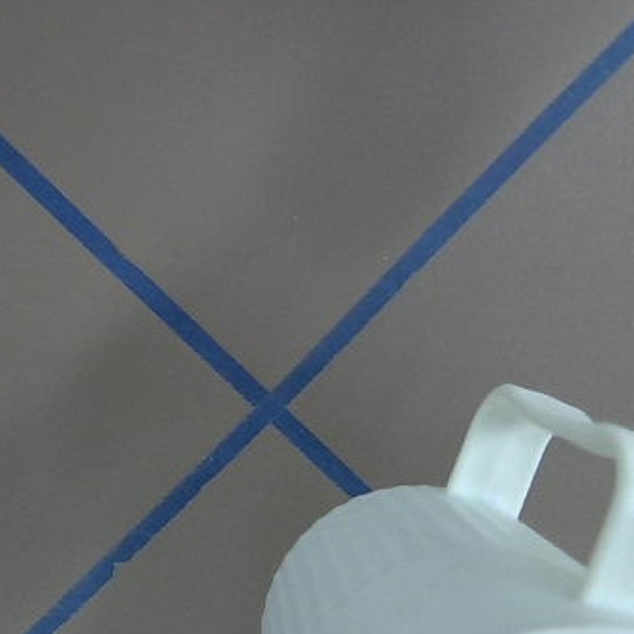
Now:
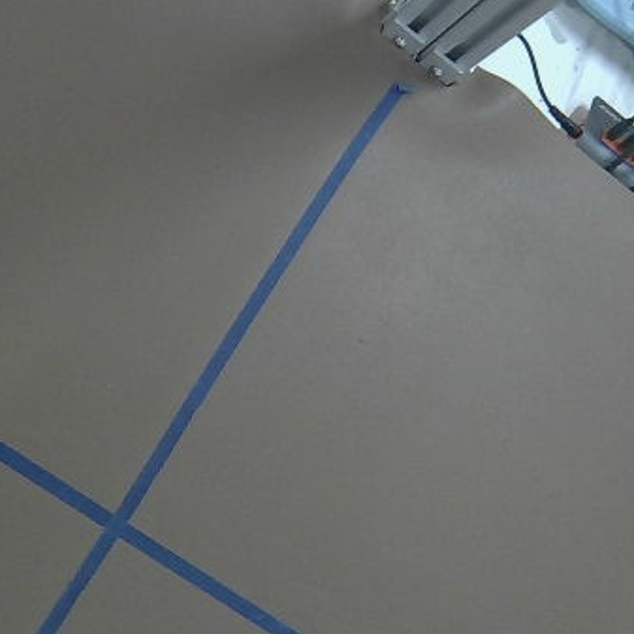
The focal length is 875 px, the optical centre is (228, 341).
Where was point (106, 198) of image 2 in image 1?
out of view
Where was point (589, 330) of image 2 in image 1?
out of view
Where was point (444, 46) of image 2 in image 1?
out of view
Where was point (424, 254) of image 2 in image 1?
out of view
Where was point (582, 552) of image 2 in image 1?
out of view
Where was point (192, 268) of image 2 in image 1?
[454, 63]
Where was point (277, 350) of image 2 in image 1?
[553, 211]
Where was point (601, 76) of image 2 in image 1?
out of view
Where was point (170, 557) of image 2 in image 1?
[333, 465]
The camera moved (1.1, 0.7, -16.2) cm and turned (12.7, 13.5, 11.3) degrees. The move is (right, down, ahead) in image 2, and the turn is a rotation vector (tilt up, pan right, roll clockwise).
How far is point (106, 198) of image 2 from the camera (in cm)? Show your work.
Match in image 1: out of view, so can't triangulate
Estimated depth ≈ 54.8 cm
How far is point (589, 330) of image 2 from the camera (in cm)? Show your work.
Match in image 1: out of view, so can't triangulate
Estimated depth ≈ 62.5 cm
